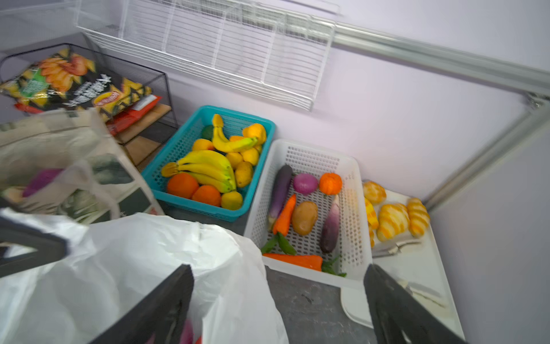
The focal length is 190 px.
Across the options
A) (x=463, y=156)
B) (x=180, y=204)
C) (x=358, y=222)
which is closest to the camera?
(x=180, y=204)

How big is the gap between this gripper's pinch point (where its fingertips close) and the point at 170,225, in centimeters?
20.3

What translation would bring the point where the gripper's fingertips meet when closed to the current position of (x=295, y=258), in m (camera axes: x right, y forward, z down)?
(0.041, 0.346, 0.149)

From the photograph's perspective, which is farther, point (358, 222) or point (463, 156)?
point (463, 156)

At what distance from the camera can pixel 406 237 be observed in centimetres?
54.9

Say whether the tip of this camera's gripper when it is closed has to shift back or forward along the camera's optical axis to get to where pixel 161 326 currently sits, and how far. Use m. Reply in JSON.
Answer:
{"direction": "back", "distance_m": 0.019}

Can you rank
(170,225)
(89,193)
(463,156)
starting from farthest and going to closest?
1. (463,156)
2. (89,193)
3. (170,225)

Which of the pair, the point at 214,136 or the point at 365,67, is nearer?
the point at 365,67

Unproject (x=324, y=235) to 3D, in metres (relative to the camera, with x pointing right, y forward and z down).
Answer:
(0.118, 0.482, 0.164)

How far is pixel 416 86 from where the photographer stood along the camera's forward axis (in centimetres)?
45.4

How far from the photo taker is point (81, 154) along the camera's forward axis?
289 millimetres

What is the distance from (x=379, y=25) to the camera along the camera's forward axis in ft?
1.32

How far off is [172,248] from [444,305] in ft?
1.89

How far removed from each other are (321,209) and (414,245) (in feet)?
0.83

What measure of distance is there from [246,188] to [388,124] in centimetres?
43.2

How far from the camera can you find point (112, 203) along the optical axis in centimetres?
32.5

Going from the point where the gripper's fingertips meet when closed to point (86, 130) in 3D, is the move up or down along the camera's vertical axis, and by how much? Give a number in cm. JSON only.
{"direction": "up", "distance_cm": 10.1}

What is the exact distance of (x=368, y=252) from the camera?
0.40 metres

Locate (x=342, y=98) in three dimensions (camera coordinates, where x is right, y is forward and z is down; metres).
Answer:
(0.177, 0.527, -0.170)

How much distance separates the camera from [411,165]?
585 mm

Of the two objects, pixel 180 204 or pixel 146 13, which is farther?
pixel 146 13

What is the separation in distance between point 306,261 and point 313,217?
0.335ft

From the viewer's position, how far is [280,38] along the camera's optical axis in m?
0.48

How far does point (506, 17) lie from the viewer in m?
0.34

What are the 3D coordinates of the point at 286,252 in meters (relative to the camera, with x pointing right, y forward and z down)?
(0.020, 0.453, 0.193)

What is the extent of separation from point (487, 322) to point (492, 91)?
45.0 cm

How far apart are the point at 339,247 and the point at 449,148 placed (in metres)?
0.39
